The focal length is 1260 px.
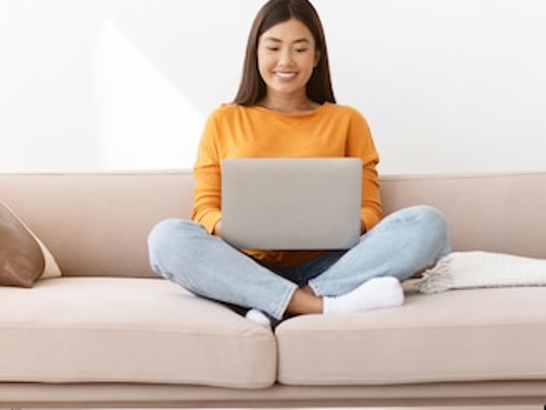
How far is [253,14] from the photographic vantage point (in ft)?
13.1

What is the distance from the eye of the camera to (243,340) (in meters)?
2.77

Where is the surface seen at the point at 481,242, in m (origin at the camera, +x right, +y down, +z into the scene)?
(0.57, 0.10, 3.44)

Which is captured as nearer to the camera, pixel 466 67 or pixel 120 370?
pixel 120 370

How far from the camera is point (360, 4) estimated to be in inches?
157

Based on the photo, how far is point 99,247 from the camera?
3500 mm

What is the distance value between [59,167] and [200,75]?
1.76ft

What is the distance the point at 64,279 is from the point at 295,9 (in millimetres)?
974

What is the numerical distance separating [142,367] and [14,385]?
0.29 m

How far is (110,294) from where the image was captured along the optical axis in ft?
9.82

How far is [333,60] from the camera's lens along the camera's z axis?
3989 millimetres

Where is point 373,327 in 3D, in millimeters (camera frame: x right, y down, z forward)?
(225, 273, 2801)

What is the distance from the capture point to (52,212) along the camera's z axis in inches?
138

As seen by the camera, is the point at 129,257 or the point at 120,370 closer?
the point at 120,370

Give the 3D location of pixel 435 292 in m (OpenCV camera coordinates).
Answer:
(0.40, 0.22, 3.10)

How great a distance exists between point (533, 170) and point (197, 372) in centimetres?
143

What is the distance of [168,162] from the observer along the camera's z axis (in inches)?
158

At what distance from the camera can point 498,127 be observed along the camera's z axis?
3.99 m

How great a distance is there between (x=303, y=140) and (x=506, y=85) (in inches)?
34.4

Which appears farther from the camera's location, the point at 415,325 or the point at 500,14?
the point at 500,14

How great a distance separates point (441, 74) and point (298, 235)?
4.15 ft
